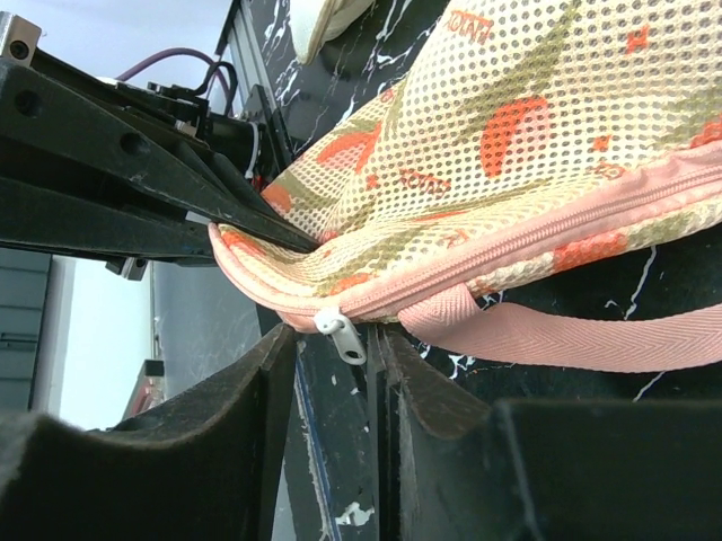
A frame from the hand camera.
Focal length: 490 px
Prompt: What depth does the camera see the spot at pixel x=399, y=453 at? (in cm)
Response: 8.8 centimeters

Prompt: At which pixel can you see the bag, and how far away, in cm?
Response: x=555, y=148, 15.1 centimeters

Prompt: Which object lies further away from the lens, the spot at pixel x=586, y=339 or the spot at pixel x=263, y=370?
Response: the spot at pixel x=586, y=339

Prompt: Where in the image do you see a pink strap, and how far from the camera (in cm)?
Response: x=645, y=327, 15.8 centimeters

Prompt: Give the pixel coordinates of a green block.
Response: no green block visible

